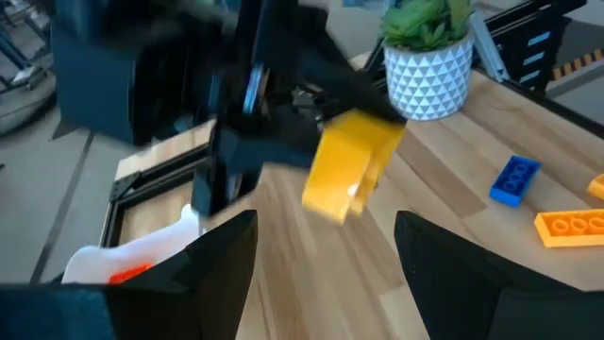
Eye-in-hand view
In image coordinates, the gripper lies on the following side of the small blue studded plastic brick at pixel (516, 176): left.
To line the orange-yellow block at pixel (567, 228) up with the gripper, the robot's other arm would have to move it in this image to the left.
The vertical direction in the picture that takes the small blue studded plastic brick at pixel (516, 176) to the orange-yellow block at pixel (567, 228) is down.
